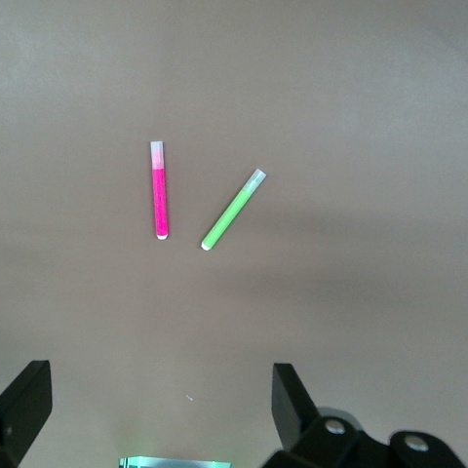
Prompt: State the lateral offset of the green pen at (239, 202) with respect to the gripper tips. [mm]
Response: 80 mm to the right

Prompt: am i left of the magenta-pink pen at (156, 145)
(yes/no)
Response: no

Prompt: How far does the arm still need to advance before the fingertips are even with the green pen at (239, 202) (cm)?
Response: 35.9 cm

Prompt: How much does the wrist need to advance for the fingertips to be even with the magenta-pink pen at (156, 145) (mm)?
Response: 350 mm

